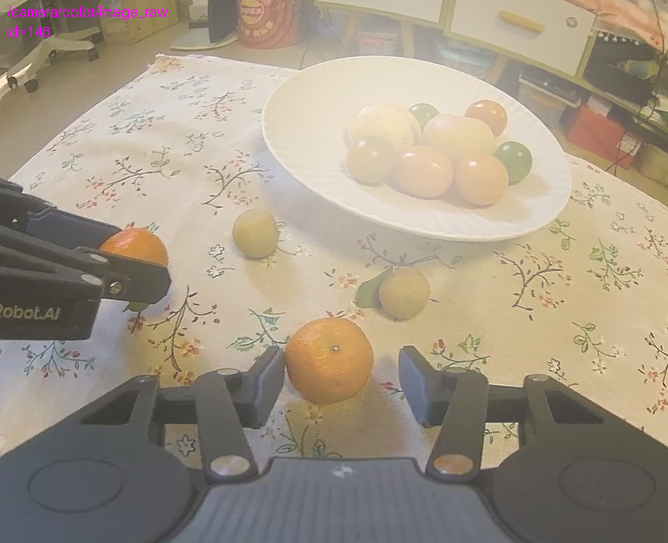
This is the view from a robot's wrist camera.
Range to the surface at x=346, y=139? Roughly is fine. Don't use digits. two hundred fifty-six millimetres
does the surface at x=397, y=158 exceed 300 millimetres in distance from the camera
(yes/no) no
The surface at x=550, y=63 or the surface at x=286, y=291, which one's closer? the surface at x=286, y=291
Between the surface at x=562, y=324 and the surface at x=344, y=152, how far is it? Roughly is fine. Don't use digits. one hundred seventy-six millimetres
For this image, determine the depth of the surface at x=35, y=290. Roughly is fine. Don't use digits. seventy-five millimetres
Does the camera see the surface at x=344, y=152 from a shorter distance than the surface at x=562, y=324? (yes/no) no
